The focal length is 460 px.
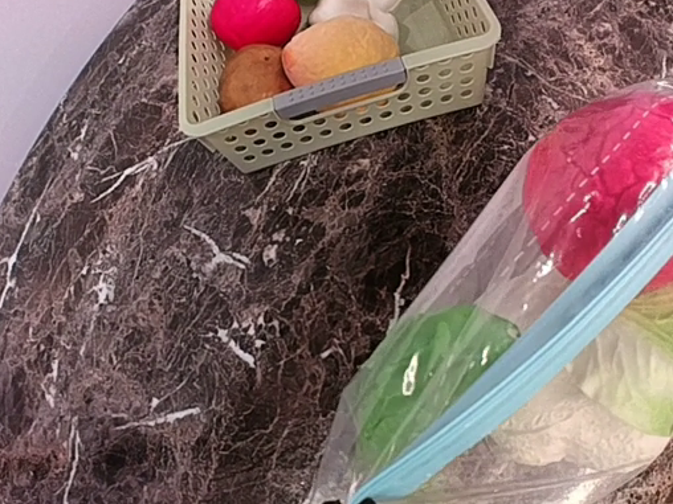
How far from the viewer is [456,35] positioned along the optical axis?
32.5 centimetres

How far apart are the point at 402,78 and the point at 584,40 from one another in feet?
0.63

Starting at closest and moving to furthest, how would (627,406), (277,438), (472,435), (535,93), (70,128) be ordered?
(472,435) < (627,406) < (277,438) < (535,93) < (70,128)

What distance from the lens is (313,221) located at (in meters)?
0.32

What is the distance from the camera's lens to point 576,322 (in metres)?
0.08

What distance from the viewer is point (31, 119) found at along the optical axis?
1.535 feet

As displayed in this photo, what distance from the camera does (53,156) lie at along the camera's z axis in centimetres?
43.5

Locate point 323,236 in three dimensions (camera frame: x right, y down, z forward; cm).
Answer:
(-0.9, -1.1, 31.6)

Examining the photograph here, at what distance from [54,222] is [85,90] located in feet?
0.55

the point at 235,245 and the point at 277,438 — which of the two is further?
the point at 235,245

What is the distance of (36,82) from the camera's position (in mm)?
453

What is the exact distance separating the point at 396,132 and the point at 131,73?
0.31m

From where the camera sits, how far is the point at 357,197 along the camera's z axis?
0.32 metres

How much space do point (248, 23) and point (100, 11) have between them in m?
0.32

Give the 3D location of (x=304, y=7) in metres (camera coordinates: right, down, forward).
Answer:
(-0.029, -0.217, 0.363)

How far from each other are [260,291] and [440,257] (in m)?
0.13

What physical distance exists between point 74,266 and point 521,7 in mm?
463

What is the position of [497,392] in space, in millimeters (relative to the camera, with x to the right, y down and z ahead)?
(32, 28, 84)

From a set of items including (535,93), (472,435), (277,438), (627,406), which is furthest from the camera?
(535,93)

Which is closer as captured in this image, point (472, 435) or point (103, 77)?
point (472, 435)

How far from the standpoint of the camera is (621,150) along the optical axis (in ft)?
0.35

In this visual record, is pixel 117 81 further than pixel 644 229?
Yes

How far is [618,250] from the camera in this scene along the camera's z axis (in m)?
0.09
